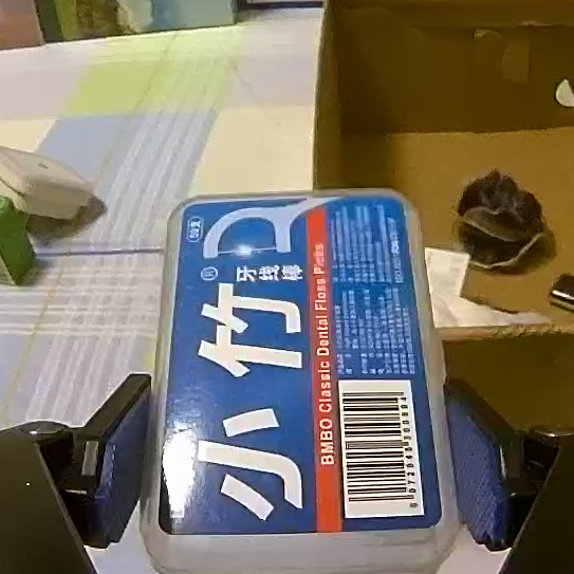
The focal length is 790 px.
I'm curious how wide the blue label at column 295, row 401 is. [inches] Answer in a sentence.
Answer:
The estimated width of the blue label at column 295, row 401 is 1.7 inches.
For this image, determine the depth of the brown cardboard box at column 442, row 77. [inches] Answer in a sentence.
Answer:
Relative to the camera, the brown cardboard box at column 442, row 77 sits at a depth of 22.1 inches.
Give me the range from the camera to the blue label at column 295, row 401. [inches] Answer in a sentence.
Answer:
The blue label at column 295, row 401 has a depth from the camera of 5.0 inches.
